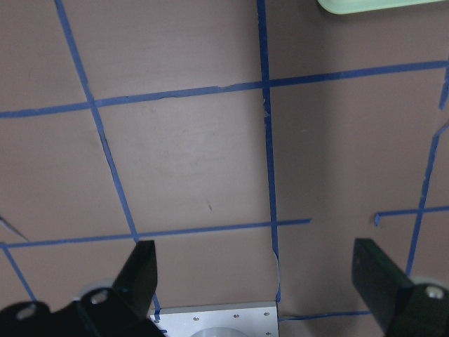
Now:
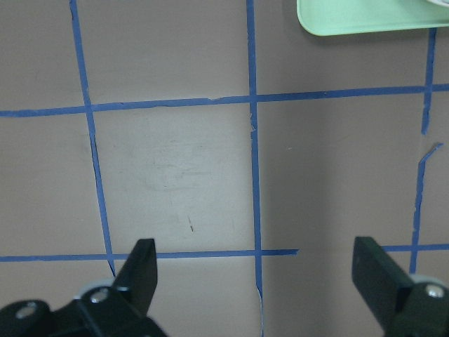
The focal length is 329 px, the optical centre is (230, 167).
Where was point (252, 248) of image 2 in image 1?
[268, 220]
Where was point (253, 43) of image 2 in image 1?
[264, 24]
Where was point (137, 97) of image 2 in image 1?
[143, 89]
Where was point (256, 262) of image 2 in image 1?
[272, 231]
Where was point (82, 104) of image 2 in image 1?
[85, 100]
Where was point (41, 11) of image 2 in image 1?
[19, 0]
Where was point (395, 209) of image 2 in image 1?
[405, 180]
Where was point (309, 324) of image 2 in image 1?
[320, 276]
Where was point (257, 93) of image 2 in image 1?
[270, 78]
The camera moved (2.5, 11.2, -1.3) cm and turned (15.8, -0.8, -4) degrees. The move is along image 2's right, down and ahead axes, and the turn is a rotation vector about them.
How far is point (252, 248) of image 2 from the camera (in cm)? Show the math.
In image 1: (268, 220)
Lens distortion: small
With the camera's turn undone = (268, 220) rotated by (-15.8, 0.8, 4) degrees = (269, 323)
Parallax in y = 323 - 248 = 75 px
Pixels from centre = 323 - 167 = 156 px
Depth = (focal length · move down - pixels from centre · move ahead) / parallax = (329 · 11.2 - 156 · (-1.3)) / 75 = (3684.8 - (-202.8)) / 75 = 3887.6 / 75 = 51.8 cm
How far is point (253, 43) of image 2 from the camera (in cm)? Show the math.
In image 1: (264, 24)
Lens distortion: small
With the camera's turn undone = (264, 24) rotated by (-15.8, 0.8, 4) degrees = (272, 125)
Parallax in y = 125 - 43 = 82 px
Pixels from centre = 125 - 167 = -42 px
Depth = (focal length · move down - pixels from centre · move ahead) / parallax = (329 · 11.2 - (-42) · (-1.3)) / 82 = (3684.8 - 54.6) / 82 = 3630.2 / 82 = 44.3 cm
